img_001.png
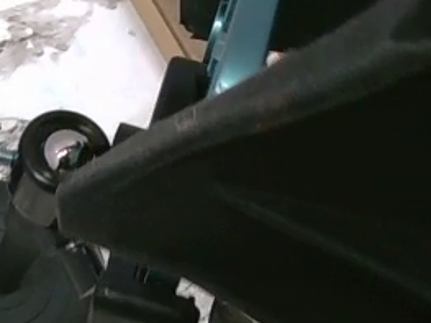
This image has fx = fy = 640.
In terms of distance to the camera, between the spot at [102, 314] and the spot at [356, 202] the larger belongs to the spot at [102, 314].
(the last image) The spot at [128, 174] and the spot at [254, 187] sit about 2.2 centimeters from each other.
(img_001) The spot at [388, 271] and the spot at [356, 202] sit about 1.1 centimeters from each other.
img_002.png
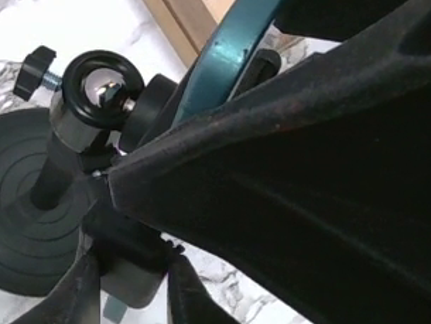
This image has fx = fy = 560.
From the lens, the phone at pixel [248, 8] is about 10.3 centimeters away.
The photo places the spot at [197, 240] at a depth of 11.3 centimeters.
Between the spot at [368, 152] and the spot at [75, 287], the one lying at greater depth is the spot at [75, 287].
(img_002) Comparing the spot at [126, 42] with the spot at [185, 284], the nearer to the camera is the spot at [185, 284].
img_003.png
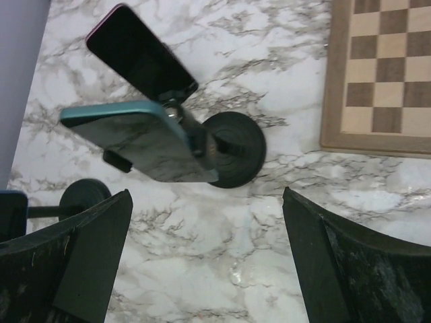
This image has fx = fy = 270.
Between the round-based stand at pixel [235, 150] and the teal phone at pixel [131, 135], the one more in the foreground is the teal phone.
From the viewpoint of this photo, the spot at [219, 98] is 41.0 centimeters away.
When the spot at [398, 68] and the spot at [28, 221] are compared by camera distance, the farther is the spot at [28, 221].
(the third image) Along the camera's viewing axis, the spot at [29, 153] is 53.9 centimeters out.
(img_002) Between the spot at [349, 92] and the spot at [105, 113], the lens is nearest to the spot at [349, 92].
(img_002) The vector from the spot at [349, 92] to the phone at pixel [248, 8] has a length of 4.2 centimeters.
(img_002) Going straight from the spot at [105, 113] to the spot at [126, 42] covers 21.4 centimeters.
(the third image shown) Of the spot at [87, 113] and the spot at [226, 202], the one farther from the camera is the spot at [226, 202].
